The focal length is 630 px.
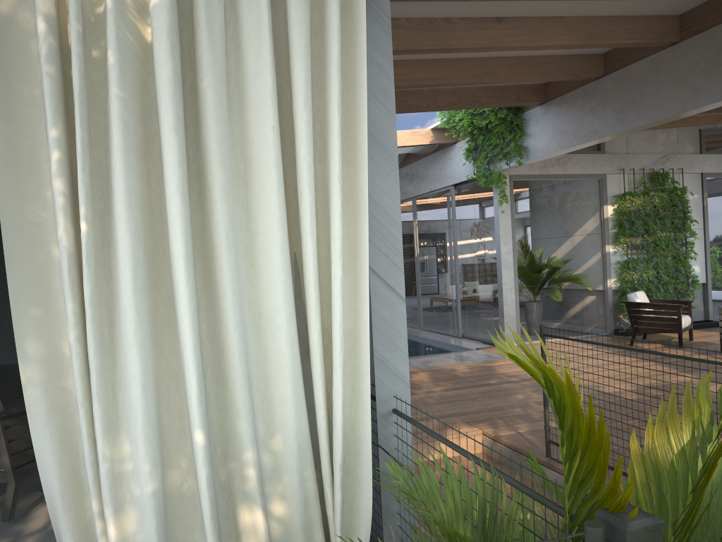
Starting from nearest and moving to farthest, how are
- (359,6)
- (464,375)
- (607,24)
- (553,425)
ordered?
1. (359,6)
2. (553,425)
3. (607,24)
4. (464,375)

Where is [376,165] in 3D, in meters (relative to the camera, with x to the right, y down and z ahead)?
(0.06, -0.39, 2.32)

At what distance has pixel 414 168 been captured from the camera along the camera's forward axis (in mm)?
12783

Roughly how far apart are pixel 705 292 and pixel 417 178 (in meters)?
5.63

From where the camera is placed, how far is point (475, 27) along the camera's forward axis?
5.50 metres

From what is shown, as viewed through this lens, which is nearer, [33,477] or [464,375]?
[33,477]

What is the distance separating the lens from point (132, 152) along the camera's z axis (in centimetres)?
187

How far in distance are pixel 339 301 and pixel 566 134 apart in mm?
6676

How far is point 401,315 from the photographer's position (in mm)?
2346

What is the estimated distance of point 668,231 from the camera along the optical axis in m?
10.5

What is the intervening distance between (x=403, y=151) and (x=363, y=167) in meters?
9.86

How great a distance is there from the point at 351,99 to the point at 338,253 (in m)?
0.55

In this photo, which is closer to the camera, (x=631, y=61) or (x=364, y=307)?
(x=364, y=307)

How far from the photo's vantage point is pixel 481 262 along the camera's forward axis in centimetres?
1046

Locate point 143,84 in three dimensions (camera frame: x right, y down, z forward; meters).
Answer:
(-0.68, -0.59, 1.96)

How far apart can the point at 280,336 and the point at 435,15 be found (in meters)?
4.16

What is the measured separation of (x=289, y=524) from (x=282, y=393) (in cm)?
45

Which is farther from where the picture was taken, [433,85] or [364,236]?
[433,85]

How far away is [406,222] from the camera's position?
13.4 metres

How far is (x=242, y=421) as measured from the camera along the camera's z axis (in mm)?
1981

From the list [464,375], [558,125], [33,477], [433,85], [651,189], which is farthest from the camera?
[651,189]

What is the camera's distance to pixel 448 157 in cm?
1122

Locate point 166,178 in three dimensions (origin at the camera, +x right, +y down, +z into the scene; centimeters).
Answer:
(-58, -28, 188)
